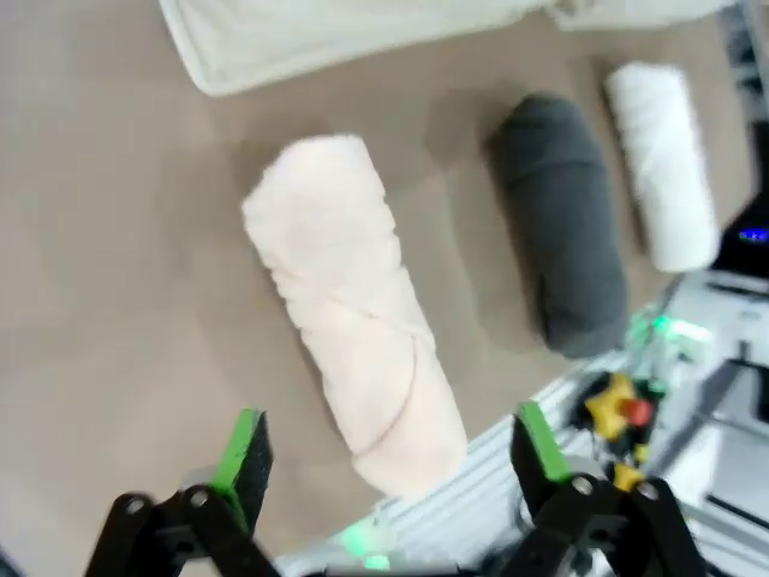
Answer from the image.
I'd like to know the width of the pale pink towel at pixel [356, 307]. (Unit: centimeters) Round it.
7 centimeters

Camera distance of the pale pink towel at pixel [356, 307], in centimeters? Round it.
22 centimeters

